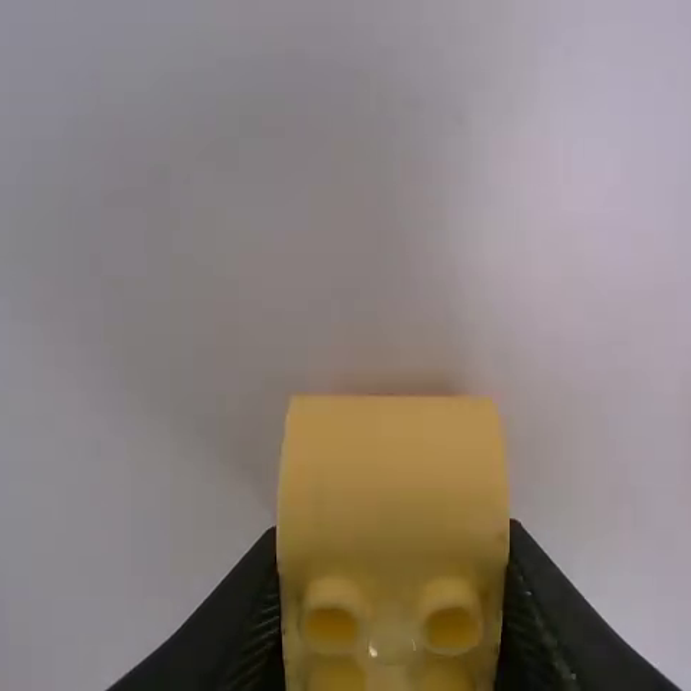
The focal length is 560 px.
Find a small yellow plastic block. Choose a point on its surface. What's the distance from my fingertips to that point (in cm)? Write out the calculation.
Where the fingertips would meet: at (392, 555), depth ~ 9.5 cm
Small yellow plastic block: at (395, 488), depth ~ 7.7 cm
Forward = object depth - fingertip depth = 7.7 - 9.5 = -1.8 cm
Right of the fingertips ~ 0.0 cm
Down from the fingertips ~ -1.6 cm
Straight-line distance = sqrt(forward**2 + right**2 + down**2) = sqrt((-1.8)**2 + 0.0**2 + (-1.6)**2) = 2.4 cm
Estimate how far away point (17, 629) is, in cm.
11.6
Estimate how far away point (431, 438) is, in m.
0.081
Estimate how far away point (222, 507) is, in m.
0.108
